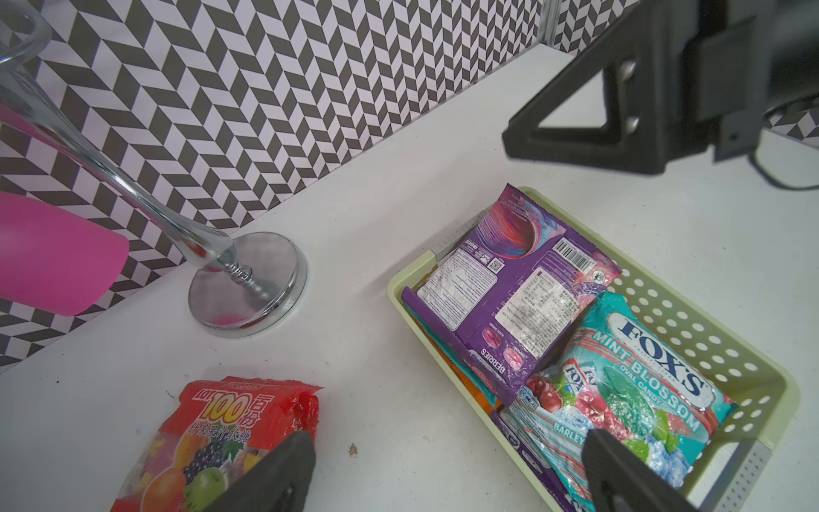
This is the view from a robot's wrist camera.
Suppose two copies of the basket located at 752,379 slid sideways at the same speed in opposite directions. Which way, right or left, is the one that exits the photo first going?
(1) left
(2) right
Answer:
2
Moving the red candy bag located at 234,417 the greatest distance sideways to touch a side border, which border, left or right, would it touch?
(1) right
(2) left
Answer:
1
